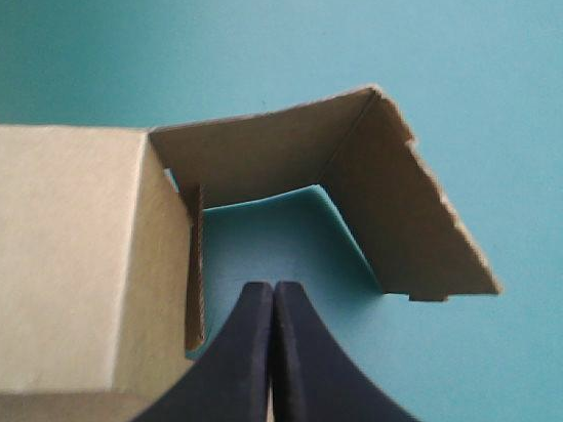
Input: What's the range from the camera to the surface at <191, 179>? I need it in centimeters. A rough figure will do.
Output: 31 cm
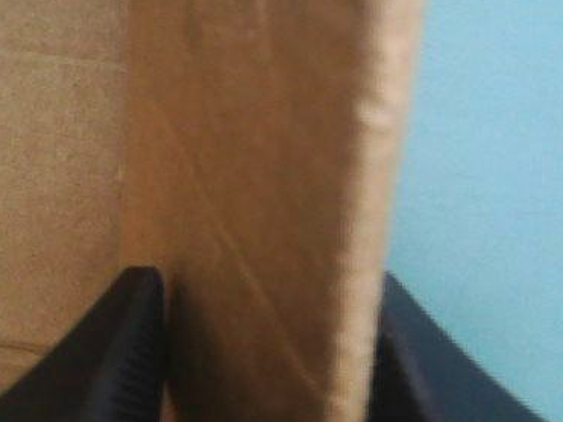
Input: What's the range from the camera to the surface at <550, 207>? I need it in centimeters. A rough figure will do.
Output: 20 cm
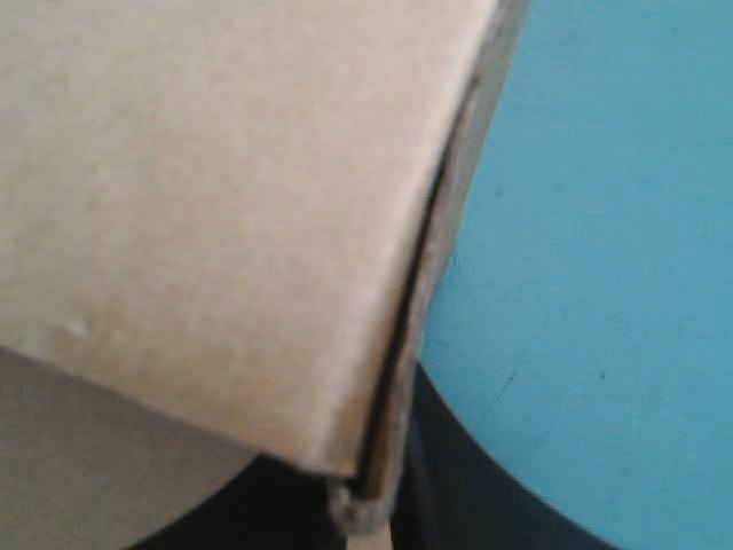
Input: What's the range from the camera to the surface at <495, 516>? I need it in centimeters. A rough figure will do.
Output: 7 cm
